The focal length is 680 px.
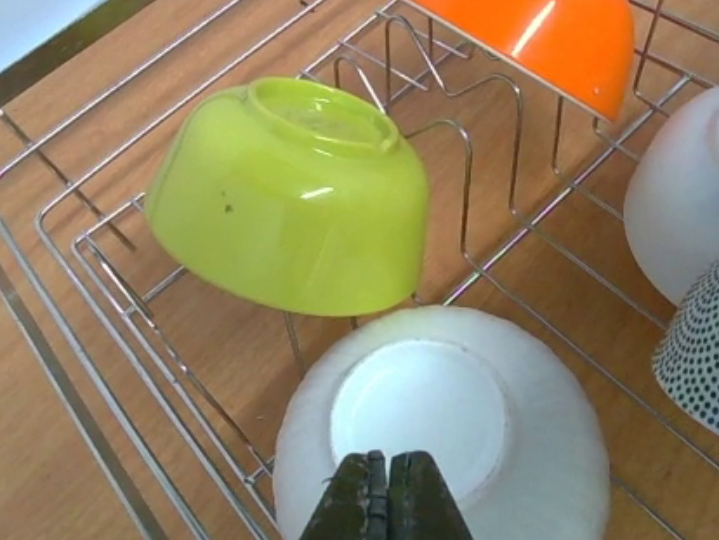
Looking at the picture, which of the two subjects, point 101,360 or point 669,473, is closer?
point 669,473

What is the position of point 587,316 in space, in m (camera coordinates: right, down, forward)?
(0.102, 0.021, 0.300)

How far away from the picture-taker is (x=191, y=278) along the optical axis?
1.194 feet

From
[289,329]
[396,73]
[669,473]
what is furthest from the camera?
[396,73]

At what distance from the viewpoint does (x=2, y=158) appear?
0.453m

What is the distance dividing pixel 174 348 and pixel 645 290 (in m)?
0.227

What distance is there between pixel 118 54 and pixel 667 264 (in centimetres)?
39.9

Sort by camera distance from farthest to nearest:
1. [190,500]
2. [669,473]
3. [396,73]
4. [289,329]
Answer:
1. [396,73]
2. [289,329]
3. [190,500]
4. [669,473]

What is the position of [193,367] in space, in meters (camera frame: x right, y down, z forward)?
(-0.081, 0.047, 0.337)

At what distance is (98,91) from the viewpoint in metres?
0.467

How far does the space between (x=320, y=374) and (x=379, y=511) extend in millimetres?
157

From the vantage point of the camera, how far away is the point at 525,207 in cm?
33.7

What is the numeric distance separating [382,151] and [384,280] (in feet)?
0.156

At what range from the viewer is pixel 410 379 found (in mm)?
205

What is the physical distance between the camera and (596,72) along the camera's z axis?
26.4 centimetres

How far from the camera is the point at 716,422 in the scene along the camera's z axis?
15.7cm

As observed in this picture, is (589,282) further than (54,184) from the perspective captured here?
No

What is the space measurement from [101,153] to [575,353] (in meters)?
0.312

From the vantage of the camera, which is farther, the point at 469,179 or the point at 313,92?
the point at 469,179

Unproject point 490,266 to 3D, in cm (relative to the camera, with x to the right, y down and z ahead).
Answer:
(6.3, -0.2, 32.5)

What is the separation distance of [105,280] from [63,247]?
0.138ft

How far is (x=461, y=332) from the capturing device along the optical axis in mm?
229

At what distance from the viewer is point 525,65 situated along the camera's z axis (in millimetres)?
252
